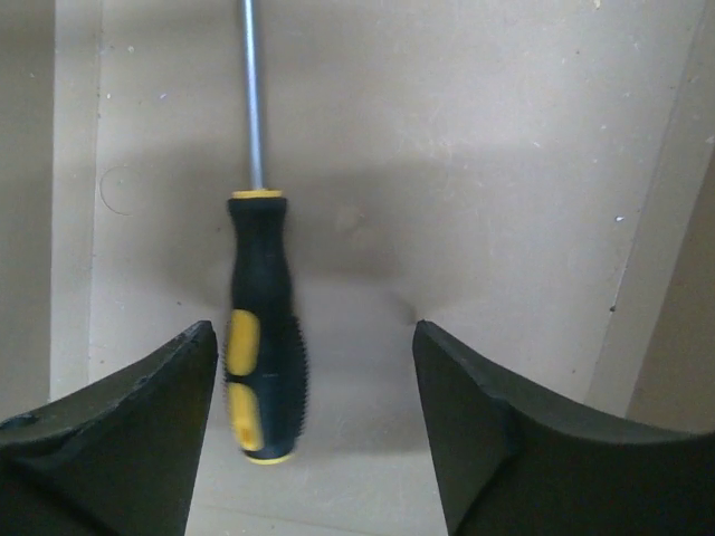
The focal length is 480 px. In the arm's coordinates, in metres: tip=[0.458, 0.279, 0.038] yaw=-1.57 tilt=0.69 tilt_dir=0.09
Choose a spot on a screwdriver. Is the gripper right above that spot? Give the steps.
Screwdriver: pixel (263, 324)
Where the gripper would land: (320, 318)
Offset right in the image ≈ -0.017 m
Offset up in the image ≈ 0.001 m
Image right, in the arm's axes = (cos(yaw), sin(yaw)) = (cos(-1.57), sin(-1.57)) = (0.001, -1.000)
Image up, in the arm's axes = (-sin(yaw), cos(yaw)) = (1.000, 0.001)
Move = offset right × image right + offset up × image up = -0.017 × (0.001, -1.000) + 0.001 × (1.000, 0.001) = (0.001, 0.017) m
Goal = tip + move = (0.458, 0.279) + (0.001, 0.017) = (0.459, 0.296) m
Length of the move = √(0.001² + 0.017²) = 0.017 m
Lined up (within 0.02 m)? 0.017 < 0.02, so yes
